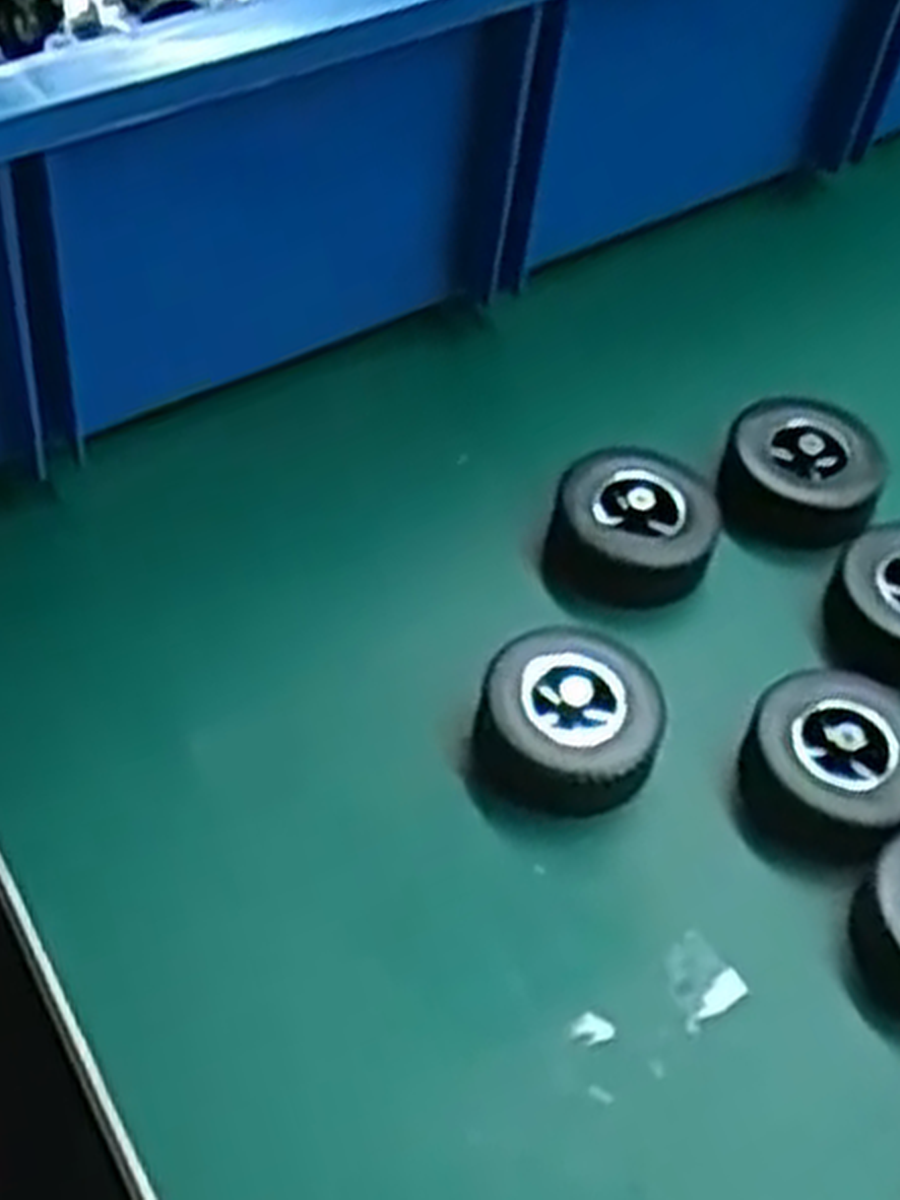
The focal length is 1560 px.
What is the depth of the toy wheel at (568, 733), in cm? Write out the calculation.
Edge pixels: (472, 723), (665, 723)
Actual span ≈ 4.1 cm
Span in the image = 665 − 472 = 193 px
Distance from the camera = focal length × actual span ÷ span in the image = 1560 × 4.1 ÷ 193 = 33.1 cm
